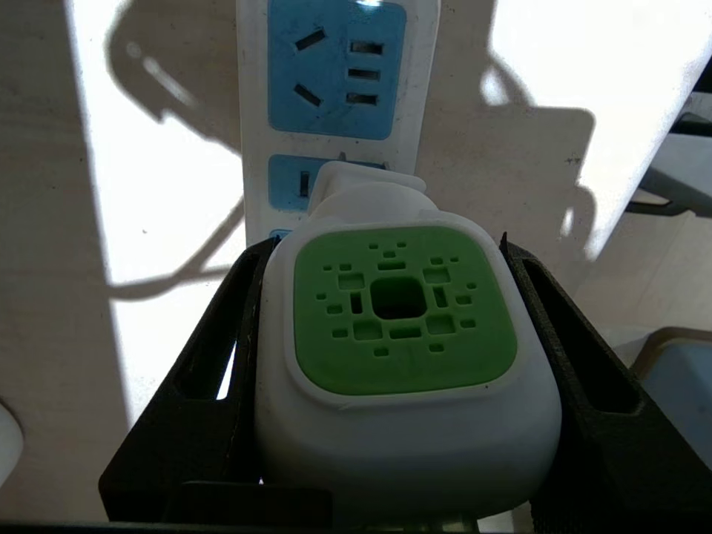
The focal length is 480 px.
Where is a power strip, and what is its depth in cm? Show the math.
Position in the image: (336, 54)
Edge pixels: (241, 122), (421, 122)
Span in pixels = 421 - 241 = 180 px
Physical span ~ 5.4 cm
Distance from the camera = focal length * physical span / span in pixels = 480 * 5.4 / 180 = 14.4 cm
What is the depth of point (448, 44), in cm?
16.1
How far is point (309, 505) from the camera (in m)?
0.06
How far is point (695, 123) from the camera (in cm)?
60.7
